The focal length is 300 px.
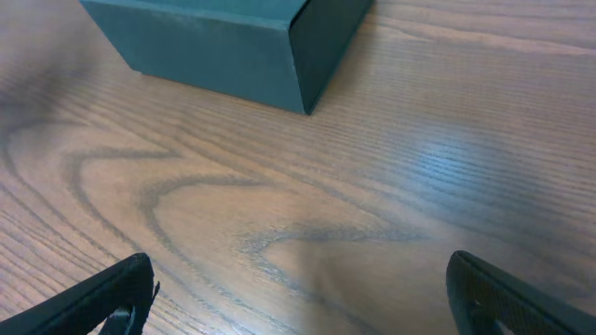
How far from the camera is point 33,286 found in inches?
8.49

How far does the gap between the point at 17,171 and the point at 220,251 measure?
0.23 meters

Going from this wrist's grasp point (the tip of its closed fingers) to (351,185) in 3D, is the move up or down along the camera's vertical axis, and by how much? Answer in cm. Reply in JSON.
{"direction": "up", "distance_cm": 2.1}

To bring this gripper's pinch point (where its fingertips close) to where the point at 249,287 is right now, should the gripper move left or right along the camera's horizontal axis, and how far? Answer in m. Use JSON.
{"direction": "left", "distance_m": 0.029}

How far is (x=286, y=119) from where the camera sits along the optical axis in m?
0.26

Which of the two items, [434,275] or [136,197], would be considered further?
[136,197]

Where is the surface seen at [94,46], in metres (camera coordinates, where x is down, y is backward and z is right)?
(-0.148, -0.370, -0.248)

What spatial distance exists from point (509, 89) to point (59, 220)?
1.222 ft

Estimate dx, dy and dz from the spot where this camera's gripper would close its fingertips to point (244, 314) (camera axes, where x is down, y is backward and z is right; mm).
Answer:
(55, -87, -30)

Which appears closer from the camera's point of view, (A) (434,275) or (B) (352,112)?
(A) (434,275)

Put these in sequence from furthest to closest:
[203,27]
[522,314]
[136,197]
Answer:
[136,197] → [203,27] → [522,314]

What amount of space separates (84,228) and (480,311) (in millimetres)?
264

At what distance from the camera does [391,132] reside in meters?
0.23

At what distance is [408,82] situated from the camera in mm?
253

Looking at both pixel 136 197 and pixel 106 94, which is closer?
pixel 136 197

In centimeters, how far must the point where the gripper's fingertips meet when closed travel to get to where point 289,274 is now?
10.0

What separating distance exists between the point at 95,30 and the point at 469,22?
17.25 inches

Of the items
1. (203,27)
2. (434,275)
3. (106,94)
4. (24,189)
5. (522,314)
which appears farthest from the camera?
(106,94)

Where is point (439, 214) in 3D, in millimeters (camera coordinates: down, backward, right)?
(31, -192, 92)

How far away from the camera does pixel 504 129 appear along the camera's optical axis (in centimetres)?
21.5

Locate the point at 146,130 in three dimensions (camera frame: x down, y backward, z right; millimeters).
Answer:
(-32, -277, -137)

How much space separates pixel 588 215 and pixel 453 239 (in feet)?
0.26

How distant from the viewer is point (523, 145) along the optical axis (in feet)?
0.68

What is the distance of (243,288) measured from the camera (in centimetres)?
19.0

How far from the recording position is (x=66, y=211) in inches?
9.65

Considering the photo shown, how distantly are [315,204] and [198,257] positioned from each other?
88 millimetres

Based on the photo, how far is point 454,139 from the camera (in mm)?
218
